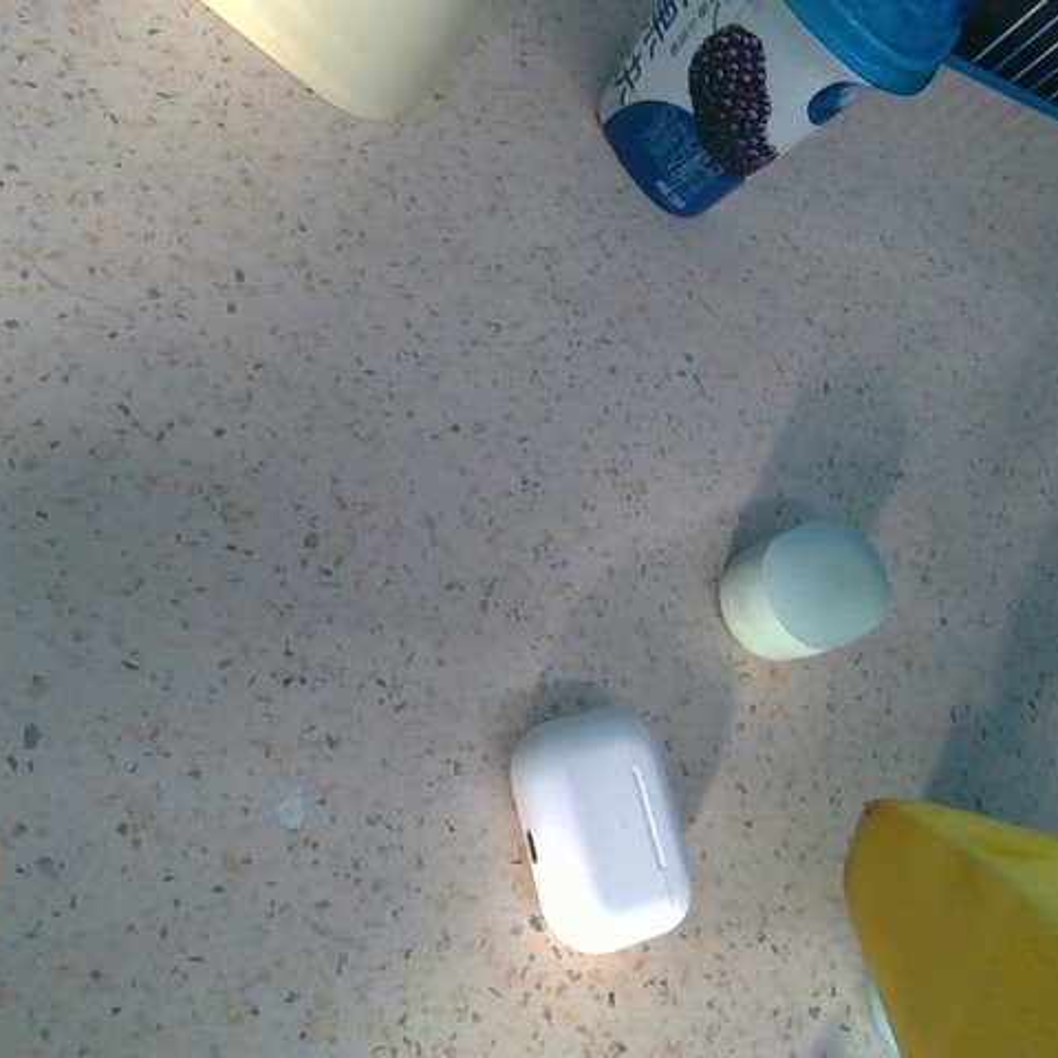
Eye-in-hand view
Operator: For my depth test, please say which of the shut white case at pixel (600, 829) and the blue yoghurt cup is the farther object.
Robot: blue yoghurt cup
Operator: Distance of the pale green case at pixel (803, 589) from the lens, in centimeters? Just the number.
Robot: 27
Operator: Would you mind estimating how wide the shut white case at pixel (600, 829) is, in centimeters? Just the number.
Robot: 4
Operator: Measure how far the blue yoghurt cup at pixel (735, 89) and the pale green case at pixel (803, 589) are from each other. Use centimeters. Just the number.
Robot: 17
